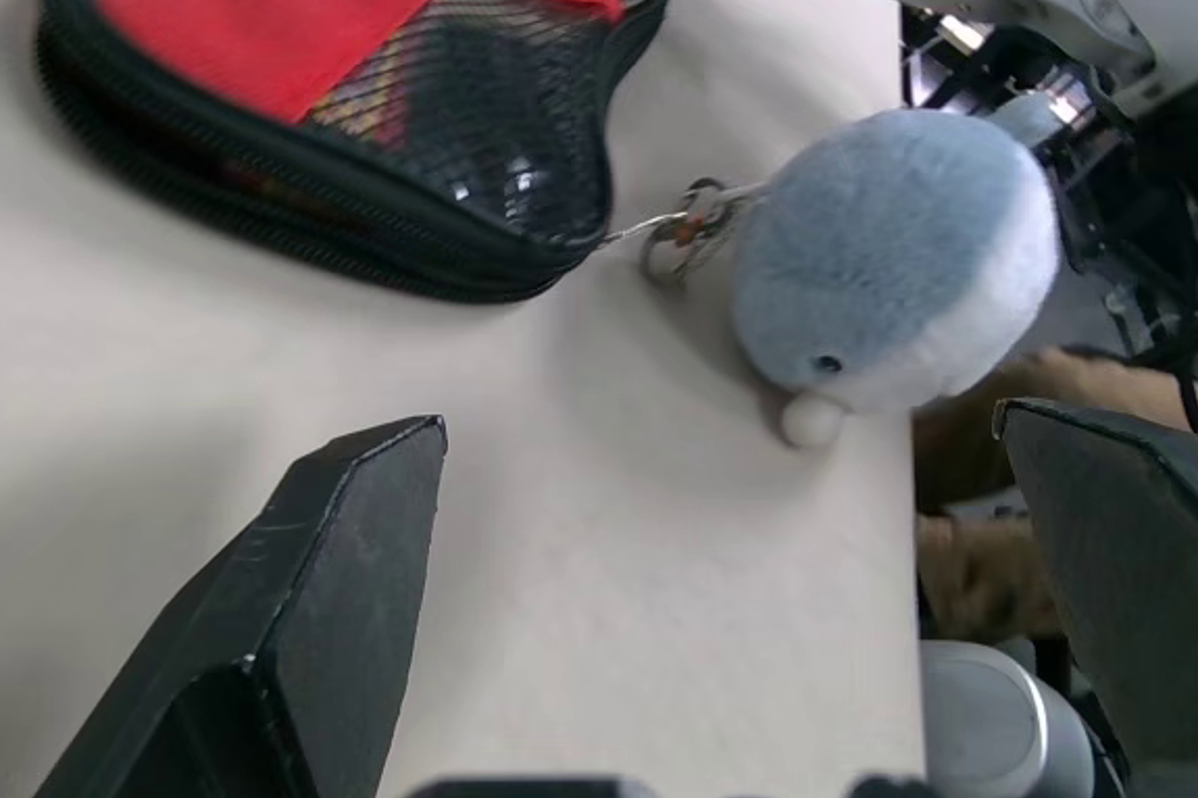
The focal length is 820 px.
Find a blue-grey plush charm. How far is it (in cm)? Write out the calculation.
Location: (899, 257)
Opposite edges: (737, 322), (1050, 203)
Size in the image = √((1050 − 737)² + (322 − 203)²) = 335 px
True size ≈ 7.5 cm
Distance from the camera = focal length × true size / size in the image = 820 × 7.5 / 335 = 18.4 cm
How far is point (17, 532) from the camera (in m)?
0.121
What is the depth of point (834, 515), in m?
0.216
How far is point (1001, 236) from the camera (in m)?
0.174
